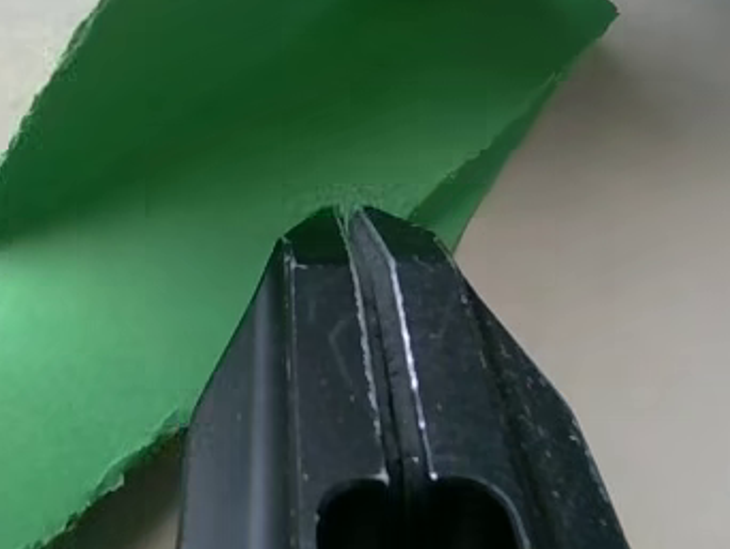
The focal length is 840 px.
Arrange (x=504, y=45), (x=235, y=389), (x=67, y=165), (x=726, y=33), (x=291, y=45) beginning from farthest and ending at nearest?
(x=726, y=33), (x=504, y=45), (x=291, y=45), (x=67, y=165), (x=235, y=389)

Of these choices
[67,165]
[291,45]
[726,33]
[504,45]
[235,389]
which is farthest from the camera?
[726,33]

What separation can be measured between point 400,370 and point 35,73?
0.242 feet

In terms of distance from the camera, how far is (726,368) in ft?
0.436

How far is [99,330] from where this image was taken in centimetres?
9.1

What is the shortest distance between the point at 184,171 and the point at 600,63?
0.083 m

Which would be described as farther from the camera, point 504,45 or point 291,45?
point 504,45

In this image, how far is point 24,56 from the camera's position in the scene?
0.111 m

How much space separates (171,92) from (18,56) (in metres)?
0.025

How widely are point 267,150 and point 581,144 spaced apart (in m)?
0.057

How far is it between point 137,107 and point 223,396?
49mm

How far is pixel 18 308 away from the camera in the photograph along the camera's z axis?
9.0 centimetres

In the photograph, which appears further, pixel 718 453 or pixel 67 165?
pixel 718 453

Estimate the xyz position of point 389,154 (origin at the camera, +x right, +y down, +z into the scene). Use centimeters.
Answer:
(0.3, -1.7, 11.8)

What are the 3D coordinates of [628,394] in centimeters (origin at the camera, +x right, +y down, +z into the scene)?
(3.7, 1.6, 12.5)

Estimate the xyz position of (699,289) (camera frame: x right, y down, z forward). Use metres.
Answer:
(0.052, 0.002, 0.138)

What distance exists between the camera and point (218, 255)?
101mm

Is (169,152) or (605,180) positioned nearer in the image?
(169,152)

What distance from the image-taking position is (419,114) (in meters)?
0.124

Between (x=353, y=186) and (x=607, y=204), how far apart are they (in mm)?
47

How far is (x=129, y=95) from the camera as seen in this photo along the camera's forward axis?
0.327ft

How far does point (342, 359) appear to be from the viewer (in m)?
0.067

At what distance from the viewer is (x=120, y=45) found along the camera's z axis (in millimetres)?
96
